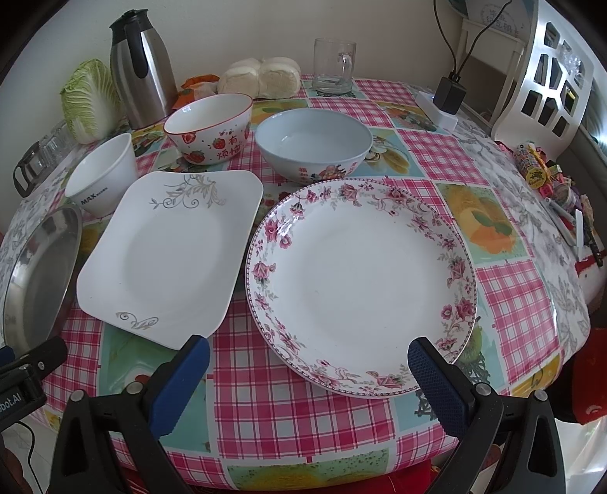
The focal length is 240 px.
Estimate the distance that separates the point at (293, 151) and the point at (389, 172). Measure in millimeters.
115 mm.
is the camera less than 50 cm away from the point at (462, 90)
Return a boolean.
True
